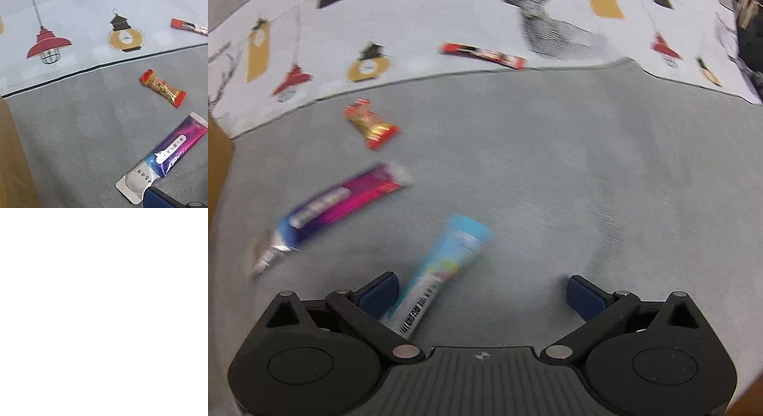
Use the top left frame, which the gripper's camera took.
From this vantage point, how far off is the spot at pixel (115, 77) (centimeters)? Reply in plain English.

From where the picture was taken, the spot at pixel (115, 77) is about 38 centimeters away.

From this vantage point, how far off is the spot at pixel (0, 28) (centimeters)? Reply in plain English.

From where the picture was taken, the spot at pixel (0, 28) is about 40 centimeters away.

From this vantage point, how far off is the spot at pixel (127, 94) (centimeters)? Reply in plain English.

From where the picture was taken, the spot at pixel (127, 94) is about 36 centimeters away.

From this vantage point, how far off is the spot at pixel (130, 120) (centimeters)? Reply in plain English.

From where the picture was taken, the spot at pixel (130, 120) is about 34 centimeters away.

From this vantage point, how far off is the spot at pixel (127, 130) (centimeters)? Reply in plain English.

From where the picture was taken, the spot at pixel (127, 130) is about 33 centimeters away.

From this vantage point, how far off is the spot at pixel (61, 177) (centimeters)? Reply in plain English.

From where the picture was taken, the spot at pixel (61, 177) is about 30 centimeters away.

